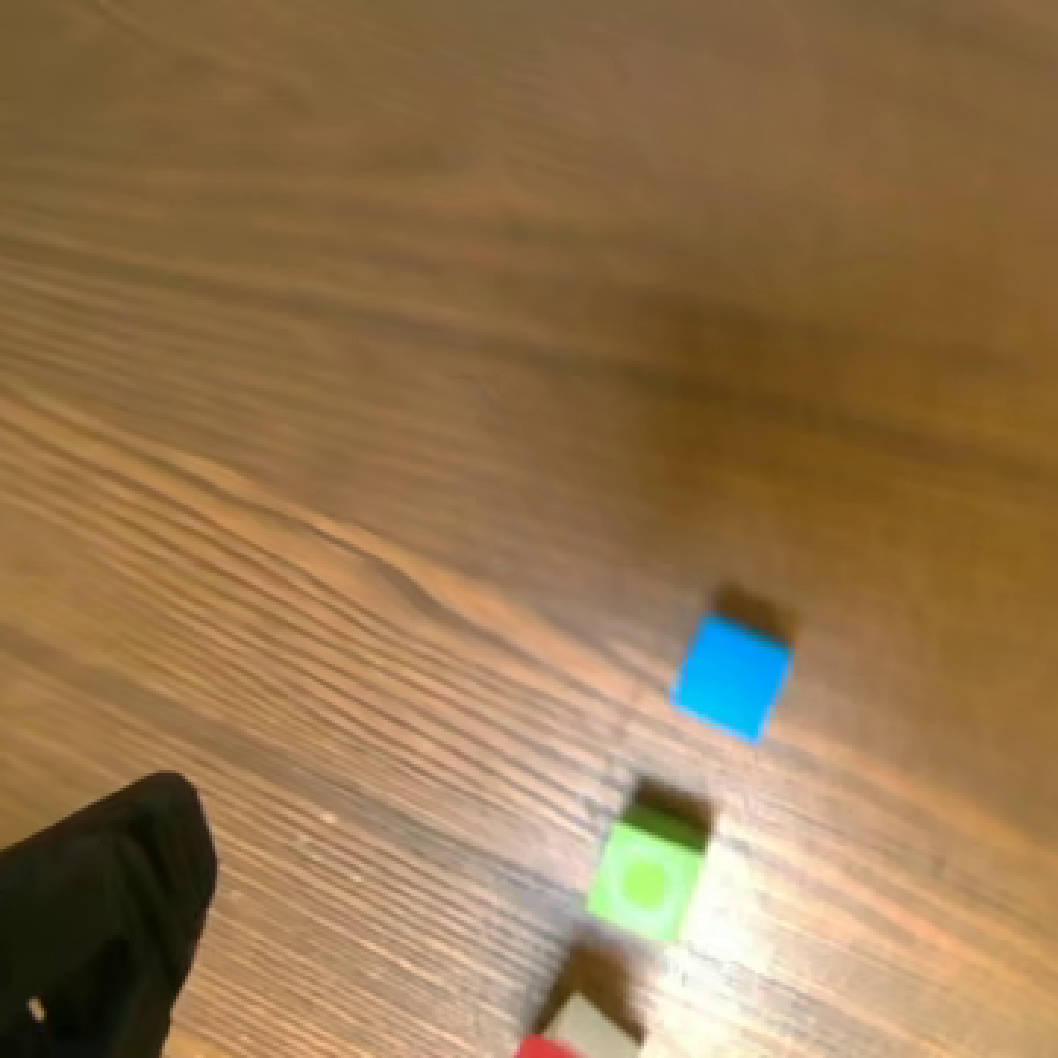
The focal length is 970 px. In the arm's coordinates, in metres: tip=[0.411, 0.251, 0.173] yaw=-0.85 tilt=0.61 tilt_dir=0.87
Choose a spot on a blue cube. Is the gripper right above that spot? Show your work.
Blue cube: pixel (733, 674)
Where the gripper would land: (726, 715)
Error right in the picture: about 0.002 m
Error up in the picture: about 0.011 m
Picture right, in the arm's axes = (cos(yaw), sin(yaw)) = (cos(-0.85), sin(-0.85)) = (0.660, -0.751)
Picture up, in the arm's axes = (-sin(yaw), cos(yaw)) = (0.751, 0.660)
Move = error right * picture right + error up * picture up = 0.002 * (0.660, -0.751) + 0.011 * (0.751, 0.660) = (0.010, 0.006) m
Goal = tip + move = (0.411, 0.251) + (0.010, 0.006) = (0.421, 0.257) m
Length of the move = sqrt(0.010^2 + 0.006^2) = 0.012 m
Lined up (within 0.02 m)? 0.012 < 0.02, so yes
